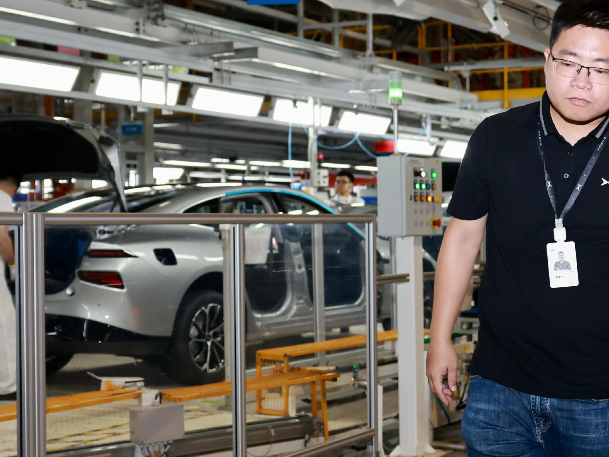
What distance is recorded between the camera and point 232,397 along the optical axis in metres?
4.91

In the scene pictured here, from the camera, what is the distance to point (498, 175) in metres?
2.62

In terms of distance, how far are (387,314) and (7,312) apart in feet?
10.9

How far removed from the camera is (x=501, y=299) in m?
2.62

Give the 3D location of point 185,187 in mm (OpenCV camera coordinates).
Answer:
(-919, -315, 9062)

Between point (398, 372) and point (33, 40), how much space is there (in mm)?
4605

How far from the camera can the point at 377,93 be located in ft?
41.9

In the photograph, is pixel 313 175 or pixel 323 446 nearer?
pixel 323 446

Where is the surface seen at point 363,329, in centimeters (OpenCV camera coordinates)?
(34, 58, 635)

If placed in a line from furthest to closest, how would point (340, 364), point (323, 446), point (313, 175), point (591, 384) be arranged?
1. point (313, 175)
2. point (340, 364)
3. point (323, 446)
4. point (591, 384)

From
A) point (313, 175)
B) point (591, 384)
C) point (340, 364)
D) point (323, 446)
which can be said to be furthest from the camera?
point (313, 175)

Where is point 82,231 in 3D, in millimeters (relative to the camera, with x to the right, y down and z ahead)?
(-909, 22, 4844)

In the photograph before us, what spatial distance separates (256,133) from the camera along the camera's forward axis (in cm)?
1693

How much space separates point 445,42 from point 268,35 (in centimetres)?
603

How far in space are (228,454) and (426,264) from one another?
3822 millimetres

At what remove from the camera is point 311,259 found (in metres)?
5.99

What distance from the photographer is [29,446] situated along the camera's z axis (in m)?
3.84

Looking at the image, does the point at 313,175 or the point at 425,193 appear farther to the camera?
the point at 313,175

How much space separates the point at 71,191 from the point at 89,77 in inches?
197

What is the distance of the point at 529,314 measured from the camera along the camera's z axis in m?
2.55

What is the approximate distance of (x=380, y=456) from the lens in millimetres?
5564

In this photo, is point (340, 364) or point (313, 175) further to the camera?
point (313, 175)

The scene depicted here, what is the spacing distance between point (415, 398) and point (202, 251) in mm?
1332
